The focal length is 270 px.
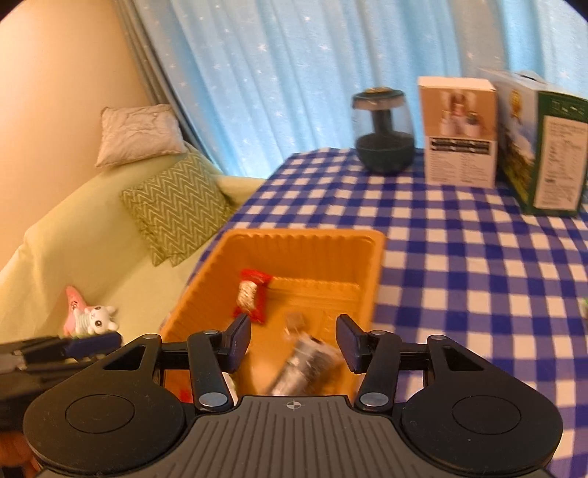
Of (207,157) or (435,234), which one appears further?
(207,157)

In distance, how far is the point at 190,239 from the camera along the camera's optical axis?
110.3cm

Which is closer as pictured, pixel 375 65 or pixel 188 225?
pixel 375 65

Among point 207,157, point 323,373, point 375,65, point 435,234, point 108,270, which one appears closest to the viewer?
point 323,373

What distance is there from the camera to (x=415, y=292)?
299 mm

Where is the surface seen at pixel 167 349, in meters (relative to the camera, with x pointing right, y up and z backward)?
(-0.043, -0.032, -0.082)

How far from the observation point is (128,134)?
1.016 meters

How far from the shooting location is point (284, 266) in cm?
36.3

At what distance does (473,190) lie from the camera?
0.401m

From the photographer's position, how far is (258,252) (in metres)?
0.369

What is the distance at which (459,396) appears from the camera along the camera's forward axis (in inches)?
2.03

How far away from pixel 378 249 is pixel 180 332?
23.6 centimetres

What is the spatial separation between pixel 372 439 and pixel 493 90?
0.481 meters

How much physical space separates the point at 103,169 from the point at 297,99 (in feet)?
3.066

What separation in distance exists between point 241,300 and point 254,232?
90 mm

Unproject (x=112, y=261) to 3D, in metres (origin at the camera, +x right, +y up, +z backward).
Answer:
(-0.822, -0.031, -1.051)

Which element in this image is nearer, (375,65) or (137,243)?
(375,65)

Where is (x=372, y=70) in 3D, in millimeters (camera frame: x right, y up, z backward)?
(217, 509, -613)

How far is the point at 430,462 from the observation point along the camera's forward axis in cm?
3.6

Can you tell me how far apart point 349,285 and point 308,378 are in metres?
0.136

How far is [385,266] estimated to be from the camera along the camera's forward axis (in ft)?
1.116

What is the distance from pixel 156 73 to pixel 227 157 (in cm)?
60.9

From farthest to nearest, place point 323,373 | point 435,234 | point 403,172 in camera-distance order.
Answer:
1. point 403,172
2. point 435,234
3. point 323,373
